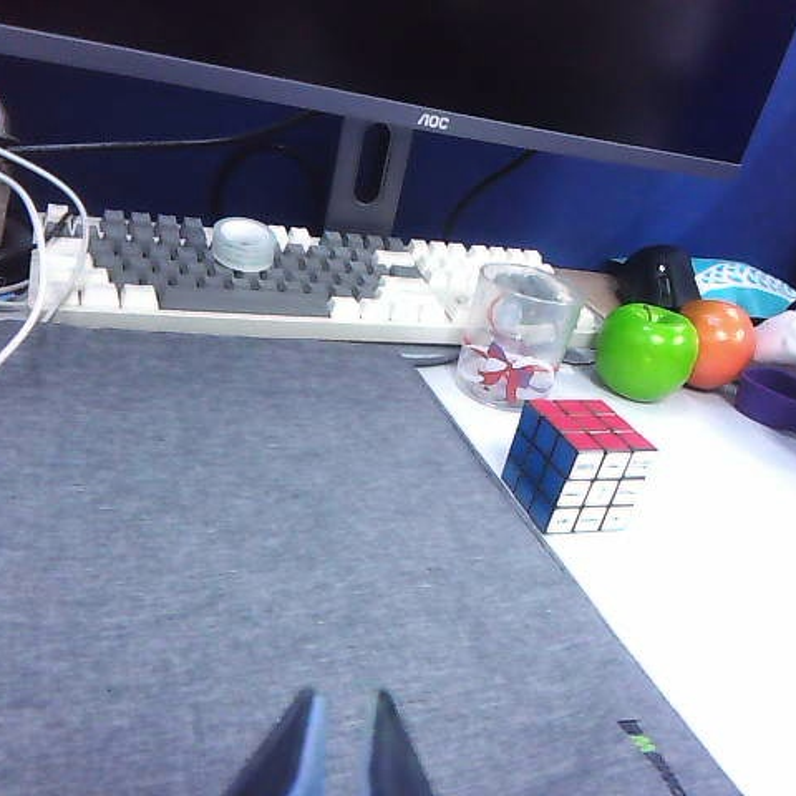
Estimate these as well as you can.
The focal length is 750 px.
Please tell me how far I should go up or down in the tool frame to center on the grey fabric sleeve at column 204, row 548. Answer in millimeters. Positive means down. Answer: 133
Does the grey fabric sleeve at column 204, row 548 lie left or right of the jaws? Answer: left
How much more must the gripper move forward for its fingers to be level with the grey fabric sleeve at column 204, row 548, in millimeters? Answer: 186
